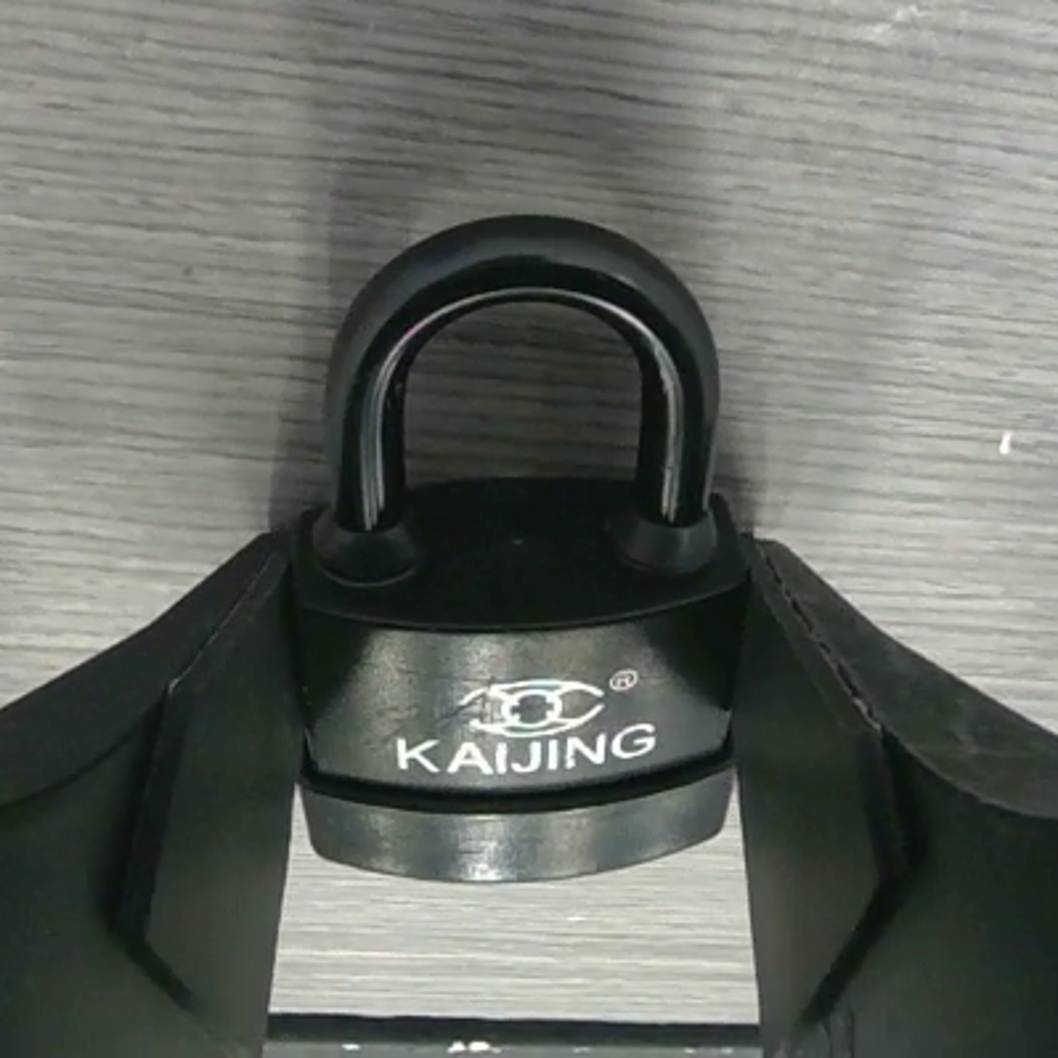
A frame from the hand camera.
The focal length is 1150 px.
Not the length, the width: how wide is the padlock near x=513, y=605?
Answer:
5.1 cm
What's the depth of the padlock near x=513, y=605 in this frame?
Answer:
12.2 cm
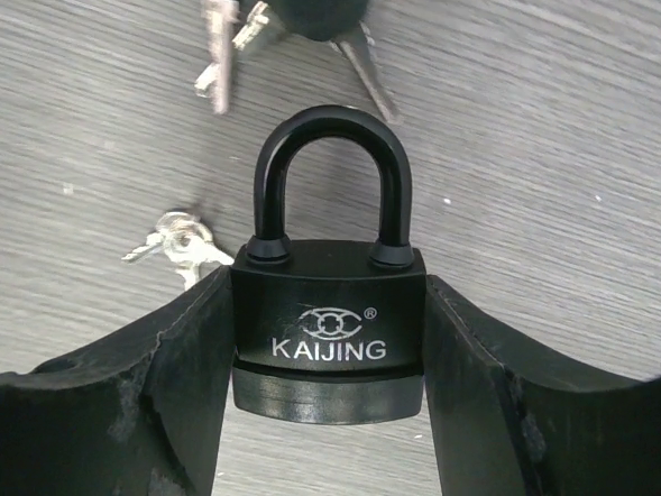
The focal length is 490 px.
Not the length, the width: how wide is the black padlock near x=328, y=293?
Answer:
5.1 cm
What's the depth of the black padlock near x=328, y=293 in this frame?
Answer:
12.3 cm
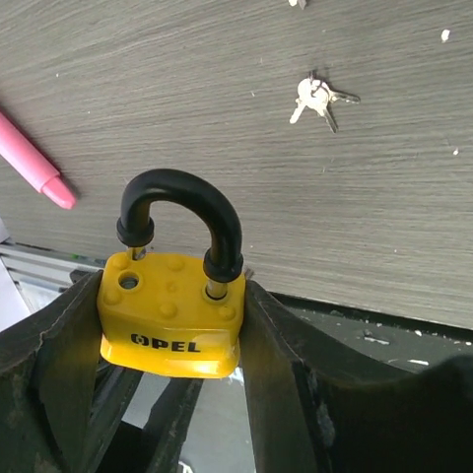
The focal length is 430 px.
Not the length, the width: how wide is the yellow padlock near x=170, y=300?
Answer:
4.3 cm
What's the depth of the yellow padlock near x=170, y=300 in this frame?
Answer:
12.6 cm
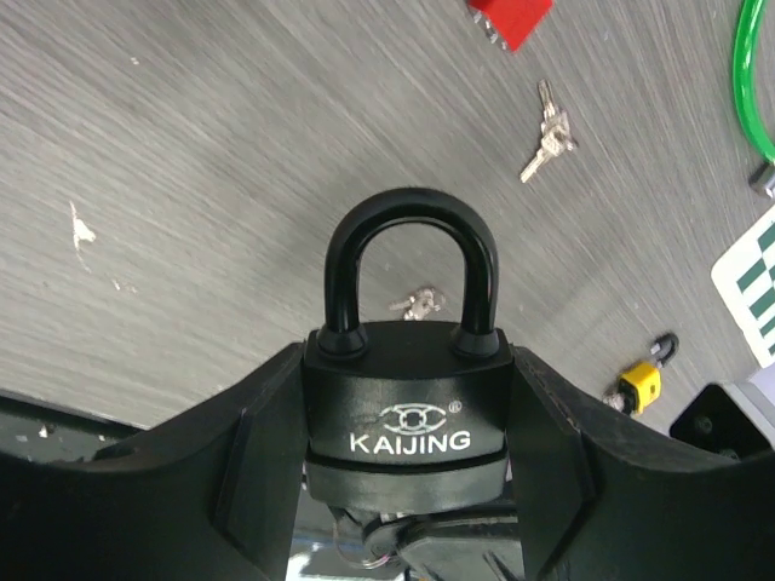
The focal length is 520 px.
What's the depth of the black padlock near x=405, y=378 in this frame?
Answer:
12.3 cm
